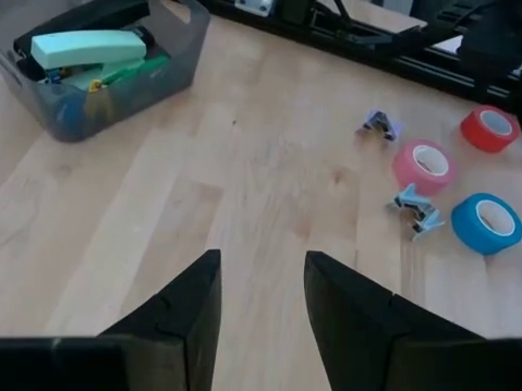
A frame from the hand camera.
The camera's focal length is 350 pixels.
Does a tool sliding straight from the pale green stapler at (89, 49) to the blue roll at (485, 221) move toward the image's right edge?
Yes.

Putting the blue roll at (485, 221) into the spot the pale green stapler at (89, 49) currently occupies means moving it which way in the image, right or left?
Left.

